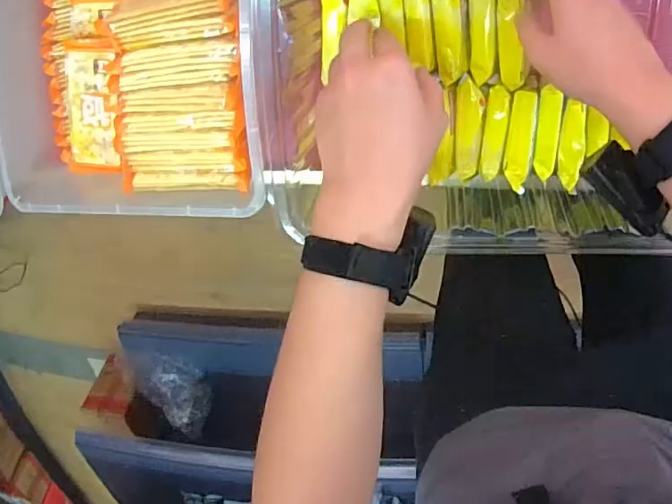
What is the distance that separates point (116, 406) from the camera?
5.644 ft

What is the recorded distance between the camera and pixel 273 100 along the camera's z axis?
1.351 feet

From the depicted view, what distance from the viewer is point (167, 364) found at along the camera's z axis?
1526 mm

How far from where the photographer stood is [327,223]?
0.351 metres

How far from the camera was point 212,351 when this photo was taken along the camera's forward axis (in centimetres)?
150.9

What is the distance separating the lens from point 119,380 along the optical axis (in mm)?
1698

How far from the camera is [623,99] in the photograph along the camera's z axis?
11.99 inches

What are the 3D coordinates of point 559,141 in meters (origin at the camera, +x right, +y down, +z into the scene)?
(0.198, -0.100, 0.459)

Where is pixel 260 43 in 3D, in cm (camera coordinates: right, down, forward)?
(-6.3, -14.8, 38.6)

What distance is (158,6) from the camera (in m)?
0.417

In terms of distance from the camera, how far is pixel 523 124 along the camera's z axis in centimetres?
45.1
